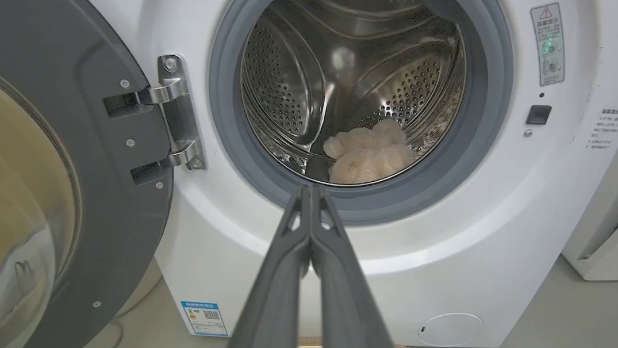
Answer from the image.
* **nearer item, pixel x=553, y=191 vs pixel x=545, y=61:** pixel x=545, y=61
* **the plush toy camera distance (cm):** 54.6
